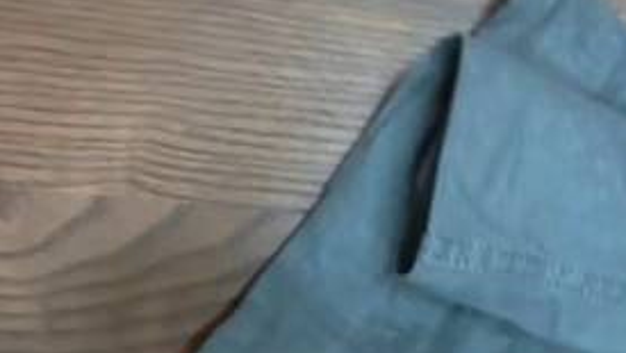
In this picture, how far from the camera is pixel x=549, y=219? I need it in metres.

approx. 0.252 m

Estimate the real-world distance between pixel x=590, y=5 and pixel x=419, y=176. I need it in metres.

approx. 0.093 m

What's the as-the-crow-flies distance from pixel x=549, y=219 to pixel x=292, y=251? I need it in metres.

approx. 0.095 m

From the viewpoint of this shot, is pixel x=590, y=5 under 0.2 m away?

no

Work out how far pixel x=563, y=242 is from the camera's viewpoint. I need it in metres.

approx. 0.255 m

